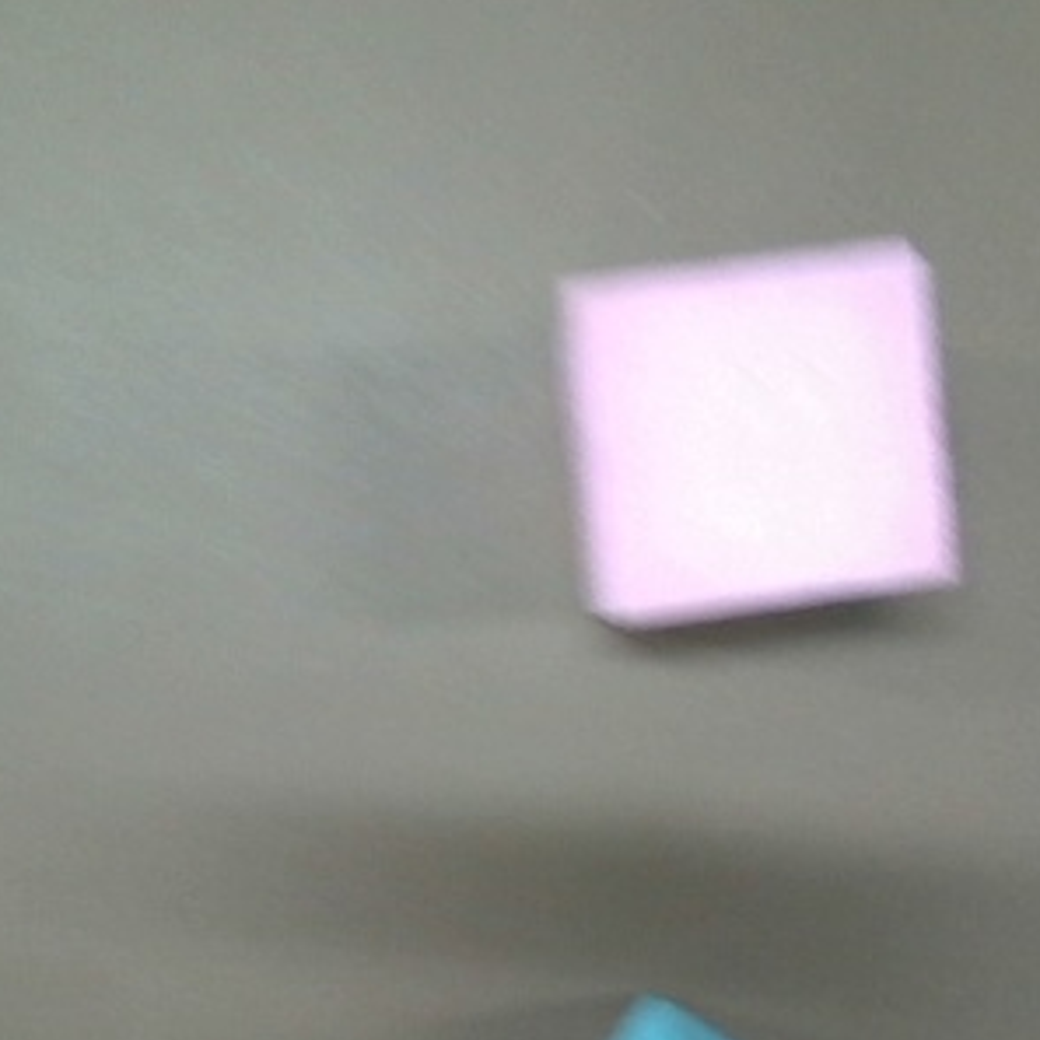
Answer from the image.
will need to grip the block at <758, 425>, how wide is it
A. 0.15 m
B. 0.10 m
C. 0.07 m
C.
